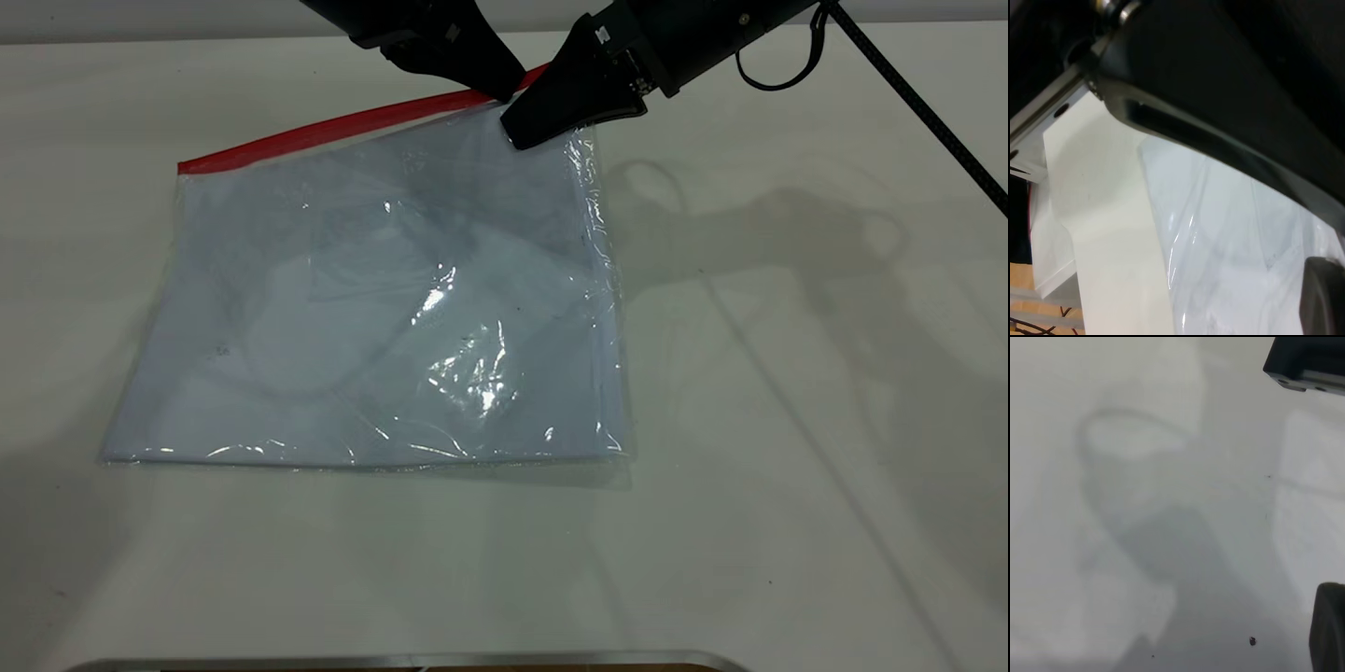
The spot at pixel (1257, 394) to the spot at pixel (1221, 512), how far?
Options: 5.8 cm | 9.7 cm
9.7 cm
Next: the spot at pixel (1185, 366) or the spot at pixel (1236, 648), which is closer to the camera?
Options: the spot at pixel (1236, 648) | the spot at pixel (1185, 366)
the spot at pixel (1236, 648)
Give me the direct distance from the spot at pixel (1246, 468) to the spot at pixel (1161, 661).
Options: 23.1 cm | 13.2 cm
13.2 cm
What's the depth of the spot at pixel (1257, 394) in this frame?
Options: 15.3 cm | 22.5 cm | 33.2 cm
33.2 cm
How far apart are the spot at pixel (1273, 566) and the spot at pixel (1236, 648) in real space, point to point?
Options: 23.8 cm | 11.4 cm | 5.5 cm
5.5 cm
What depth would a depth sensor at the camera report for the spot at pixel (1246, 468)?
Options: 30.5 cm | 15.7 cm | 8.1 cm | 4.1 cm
30.5 cm
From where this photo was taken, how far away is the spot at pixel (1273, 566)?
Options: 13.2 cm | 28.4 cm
28.4 cm
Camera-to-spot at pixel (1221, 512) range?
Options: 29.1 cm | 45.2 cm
29.1 cm
